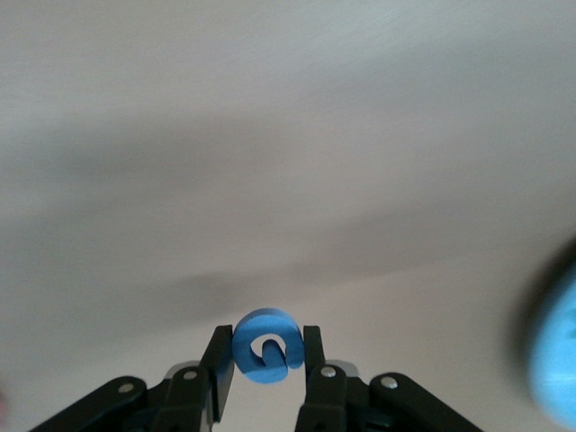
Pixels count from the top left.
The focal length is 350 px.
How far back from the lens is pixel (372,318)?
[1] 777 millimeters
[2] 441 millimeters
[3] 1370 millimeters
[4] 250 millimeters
[4] 250 millimeters
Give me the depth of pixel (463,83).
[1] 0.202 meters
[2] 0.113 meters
[1] 0.202 meters
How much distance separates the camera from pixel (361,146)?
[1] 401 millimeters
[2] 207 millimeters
[2] 207 millimeters
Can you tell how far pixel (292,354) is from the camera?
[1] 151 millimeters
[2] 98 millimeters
[1] 151 millimeters
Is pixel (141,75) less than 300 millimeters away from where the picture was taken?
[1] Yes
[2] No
[1] Yes
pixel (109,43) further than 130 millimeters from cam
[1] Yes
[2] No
[1] Yes
